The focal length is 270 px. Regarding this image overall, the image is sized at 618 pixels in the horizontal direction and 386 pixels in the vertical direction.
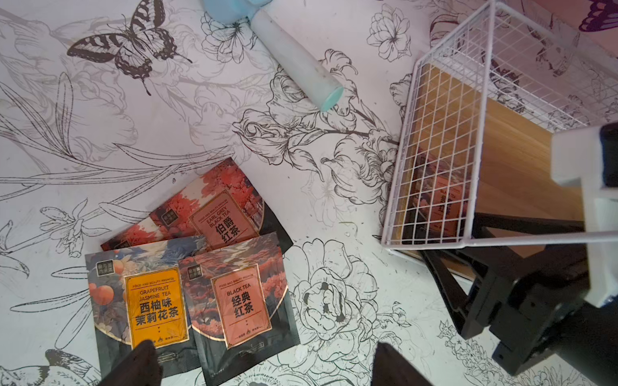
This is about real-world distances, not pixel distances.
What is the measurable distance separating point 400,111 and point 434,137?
4.2 cm

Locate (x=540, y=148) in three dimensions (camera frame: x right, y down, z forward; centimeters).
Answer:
(26.2, -4.8, 36.1)

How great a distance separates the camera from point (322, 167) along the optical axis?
258mm

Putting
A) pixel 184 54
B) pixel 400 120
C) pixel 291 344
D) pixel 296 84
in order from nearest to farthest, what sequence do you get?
pixel 291 344
pixel 184 54
pixel 296 84
pixel 400 120

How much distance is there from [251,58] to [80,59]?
139 millimetres

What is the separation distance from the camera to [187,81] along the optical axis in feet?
0.728

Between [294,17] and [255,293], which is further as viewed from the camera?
[294,17]

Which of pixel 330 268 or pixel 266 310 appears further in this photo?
pixel 330 268

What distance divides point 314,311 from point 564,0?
1.698ft

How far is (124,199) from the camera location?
186 millimetres

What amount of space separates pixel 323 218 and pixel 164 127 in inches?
6.05

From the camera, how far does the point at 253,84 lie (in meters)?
0.246

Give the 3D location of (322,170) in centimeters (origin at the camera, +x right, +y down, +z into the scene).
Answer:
(1.0, -1.9, 25.7)

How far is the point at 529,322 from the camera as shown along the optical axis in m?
0.179

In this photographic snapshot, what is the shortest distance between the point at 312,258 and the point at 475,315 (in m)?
0.120

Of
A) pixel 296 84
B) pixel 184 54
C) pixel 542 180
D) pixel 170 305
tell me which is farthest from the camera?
pixel 542 180

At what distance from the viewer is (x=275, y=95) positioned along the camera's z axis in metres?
0.253

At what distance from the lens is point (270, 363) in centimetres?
20.6

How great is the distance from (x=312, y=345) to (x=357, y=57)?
0.266 m

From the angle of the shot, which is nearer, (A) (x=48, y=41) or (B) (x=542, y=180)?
(A) (x=48, y=41)

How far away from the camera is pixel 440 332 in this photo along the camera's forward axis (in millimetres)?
275

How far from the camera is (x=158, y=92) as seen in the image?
0.690 feet

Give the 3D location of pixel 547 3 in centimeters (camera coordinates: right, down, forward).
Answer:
(32.0, -24.2, 43.8)
